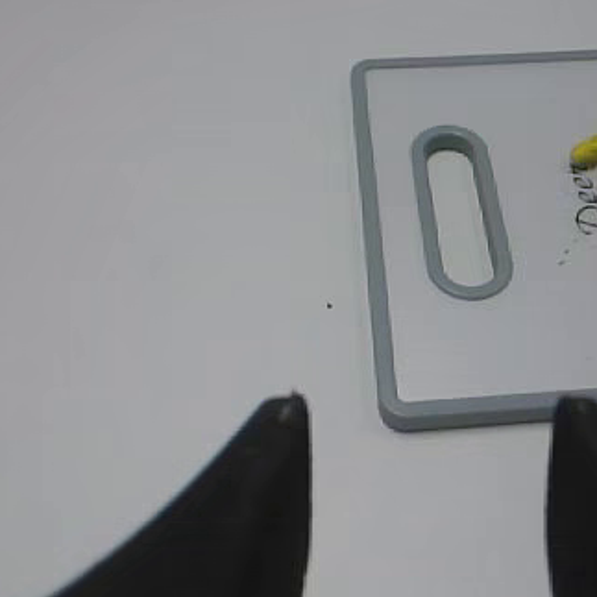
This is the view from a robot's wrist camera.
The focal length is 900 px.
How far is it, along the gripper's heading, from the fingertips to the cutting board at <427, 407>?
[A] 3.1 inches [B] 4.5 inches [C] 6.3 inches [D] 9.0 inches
D
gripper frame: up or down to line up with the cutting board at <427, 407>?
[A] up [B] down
B
